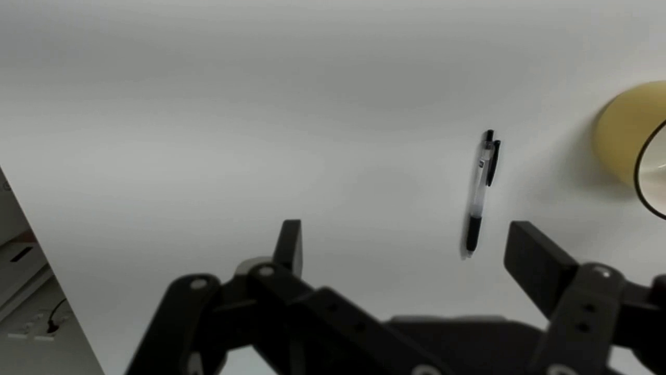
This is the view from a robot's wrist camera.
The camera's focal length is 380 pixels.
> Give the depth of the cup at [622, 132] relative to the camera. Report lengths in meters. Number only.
0.295
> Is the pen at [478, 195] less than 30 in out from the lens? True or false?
True
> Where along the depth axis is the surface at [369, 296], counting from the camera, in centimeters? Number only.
46.8
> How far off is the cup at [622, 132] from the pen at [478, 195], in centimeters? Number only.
12.9
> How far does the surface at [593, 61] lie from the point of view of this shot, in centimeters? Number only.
32.2
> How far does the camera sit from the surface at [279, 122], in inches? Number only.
15.4
